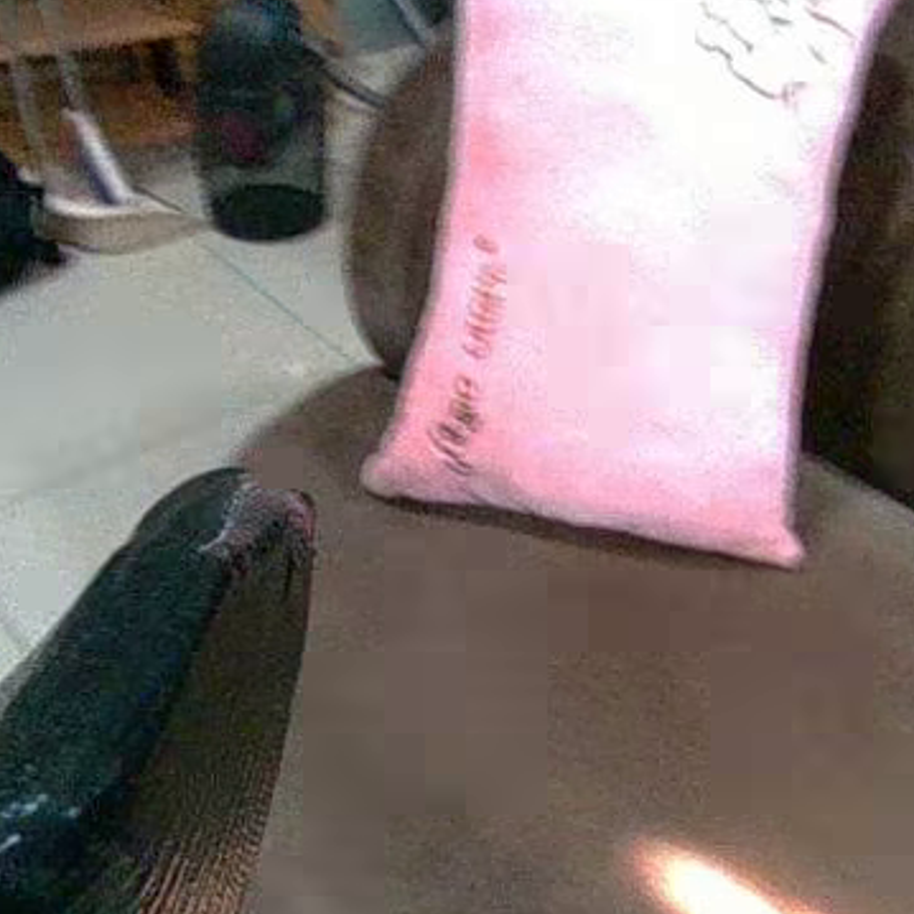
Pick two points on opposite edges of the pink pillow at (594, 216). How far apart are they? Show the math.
Actual span ≈ 23.0 cm
Edge pixels: (448, 192), (824, 255)
Span in the image = √((824 - 448)² + (255 - 192)²) = 381 px
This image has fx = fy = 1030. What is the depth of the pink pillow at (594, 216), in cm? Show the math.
Depth = focal length × actual span / span in the image = 1030 × 23.0 / 381 = 62.2 cm
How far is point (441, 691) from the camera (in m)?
0.533
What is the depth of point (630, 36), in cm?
58.3
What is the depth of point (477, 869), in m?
0.468
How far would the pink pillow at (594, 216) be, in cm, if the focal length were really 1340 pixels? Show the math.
Depth = focal length × actual span / span in the image = 1340 × 23.0 / 381 = 80.9 cm
